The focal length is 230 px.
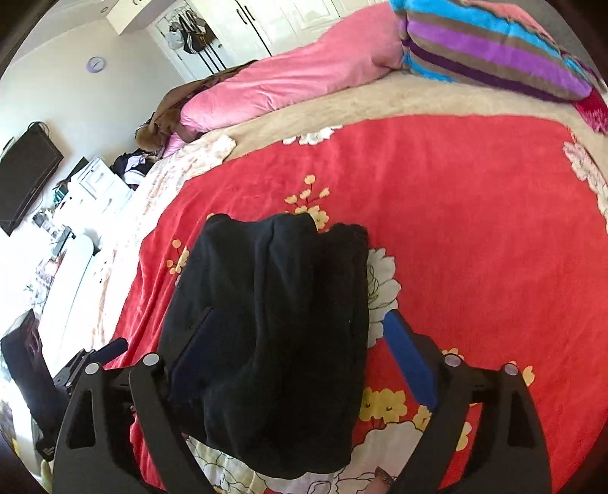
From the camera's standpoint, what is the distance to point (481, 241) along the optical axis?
17.5cm

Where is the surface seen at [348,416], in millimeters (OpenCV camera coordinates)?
(33, 117, 132)

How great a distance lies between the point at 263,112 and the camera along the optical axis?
627mm

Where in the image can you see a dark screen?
[27,171]

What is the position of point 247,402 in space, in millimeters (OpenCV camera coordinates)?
(-37, 102, 129)

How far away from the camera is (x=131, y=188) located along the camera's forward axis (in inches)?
55.41

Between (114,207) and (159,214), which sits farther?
(114,207)

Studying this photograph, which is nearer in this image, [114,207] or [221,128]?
[221,128]

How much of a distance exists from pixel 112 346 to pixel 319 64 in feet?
2.417

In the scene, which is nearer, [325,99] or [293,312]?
[293,312]

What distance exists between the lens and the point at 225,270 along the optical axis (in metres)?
0.211

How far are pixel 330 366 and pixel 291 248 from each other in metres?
0.094

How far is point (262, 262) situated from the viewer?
183 millimetres

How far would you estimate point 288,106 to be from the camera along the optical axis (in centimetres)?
59.2

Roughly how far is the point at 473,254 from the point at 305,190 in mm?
229

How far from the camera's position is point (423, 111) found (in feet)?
1.110

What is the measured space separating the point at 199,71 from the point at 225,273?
3.456 metres

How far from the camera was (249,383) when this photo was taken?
0.447ft
